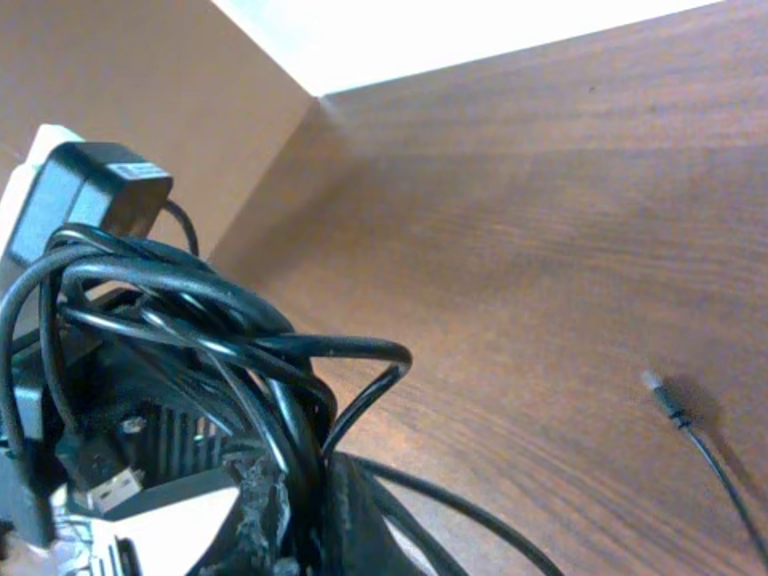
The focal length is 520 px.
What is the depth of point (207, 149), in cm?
92.1
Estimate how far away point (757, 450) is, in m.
0.250
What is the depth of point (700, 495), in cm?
25.6
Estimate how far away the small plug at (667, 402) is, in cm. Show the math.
Actual size ~ 3.7 cm
Edge pixels: (646, 372), (685, 427)
Size in pixels = sqrt((685 - 646)**2 + (427 - 372)**2) = 67 px
Depth = focal length * actual size / size in pixels = 520 * 3.7 / 67 = 28.7 cm
